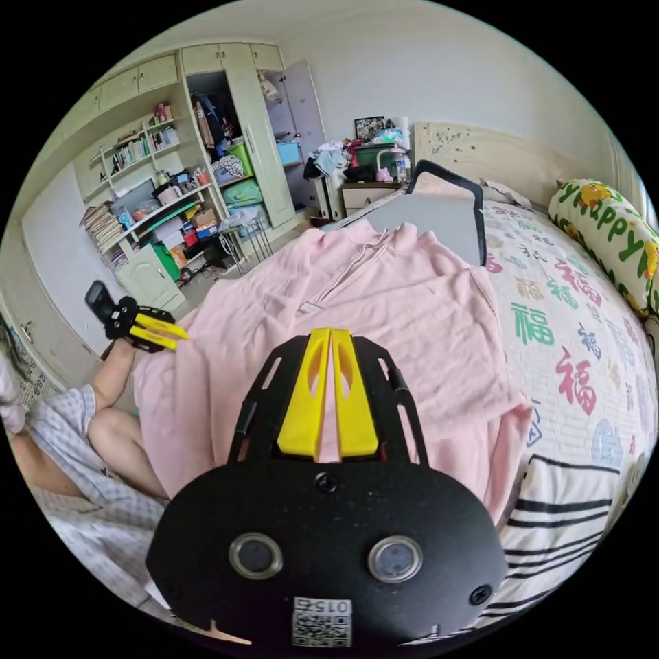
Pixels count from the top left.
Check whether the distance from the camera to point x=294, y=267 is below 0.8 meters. yes
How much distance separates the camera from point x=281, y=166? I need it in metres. 1.71 meters.
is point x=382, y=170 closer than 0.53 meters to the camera no
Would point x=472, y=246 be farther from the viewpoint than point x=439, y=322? yes
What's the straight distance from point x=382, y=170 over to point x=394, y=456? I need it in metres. About 1.92 meters, straight-line.
